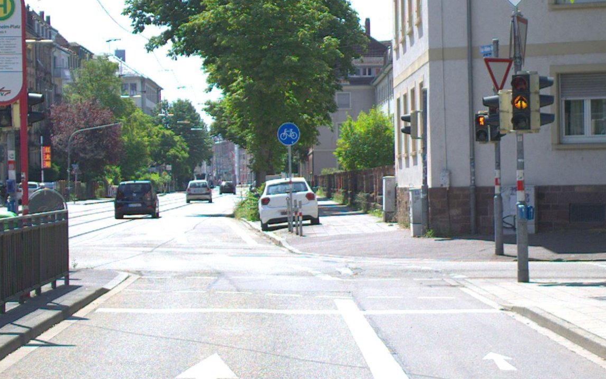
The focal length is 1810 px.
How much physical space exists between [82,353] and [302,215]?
33404 millimetres

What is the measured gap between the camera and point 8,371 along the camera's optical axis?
1443 cm

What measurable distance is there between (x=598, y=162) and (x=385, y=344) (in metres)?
22.7

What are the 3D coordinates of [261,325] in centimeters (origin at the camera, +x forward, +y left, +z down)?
(1890, 43, 142)

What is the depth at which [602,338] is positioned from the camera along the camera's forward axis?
16.5 meters

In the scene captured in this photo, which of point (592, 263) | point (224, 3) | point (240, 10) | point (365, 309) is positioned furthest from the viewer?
point (224, 3)

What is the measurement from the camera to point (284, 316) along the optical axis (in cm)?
2010

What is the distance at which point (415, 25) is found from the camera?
158 ft

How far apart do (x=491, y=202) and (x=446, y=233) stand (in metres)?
1.19

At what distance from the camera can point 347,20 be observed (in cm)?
7898

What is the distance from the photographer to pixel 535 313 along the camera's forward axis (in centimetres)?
2027

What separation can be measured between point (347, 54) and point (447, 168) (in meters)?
35.6

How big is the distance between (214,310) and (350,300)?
9.85 ft

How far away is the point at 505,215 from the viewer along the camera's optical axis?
39.5m

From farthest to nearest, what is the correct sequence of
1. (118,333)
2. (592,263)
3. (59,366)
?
(592,263) > (118,333) > (59,366)

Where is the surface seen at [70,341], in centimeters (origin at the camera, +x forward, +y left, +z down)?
(1713, 220, 144)

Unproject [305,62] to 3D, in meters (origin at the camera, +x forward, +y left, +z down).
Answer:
(67.44, -0.08, -4.70)

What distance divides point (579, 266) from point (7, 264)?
1390 centimetres

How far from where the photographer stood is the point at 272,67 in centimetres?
6823

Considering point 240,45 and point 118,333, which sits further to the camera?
point 240,45

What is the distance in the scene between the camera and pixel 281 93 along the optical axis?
228 feet

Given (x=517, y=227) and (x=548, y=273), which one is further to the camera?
(x=517, y=227)

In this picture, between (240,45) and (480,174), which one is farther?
(240,45)
